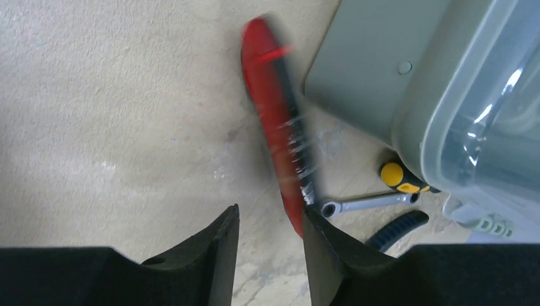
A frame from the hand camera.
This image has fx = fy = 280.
- Scanning the gripper left-to-right across the camera view, does it line up with the small wrench @ (366, 203) after or before crossing where it is now?
- after
- After mirroring the image left-to-right, on which side of the gripper, left or right, would the yellow-and-black handle @ (401, 177) sit?
- left
